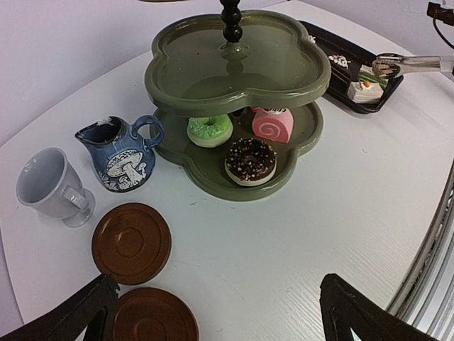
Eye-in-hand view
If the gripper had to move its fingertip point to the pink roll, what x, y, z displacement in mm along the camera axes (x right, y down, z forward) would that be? (67, -113, 245)
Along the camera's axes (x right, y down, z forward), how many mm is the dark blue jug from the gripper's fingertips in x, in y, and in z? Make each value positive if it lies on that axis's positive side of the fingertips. (-128, -66, 200)
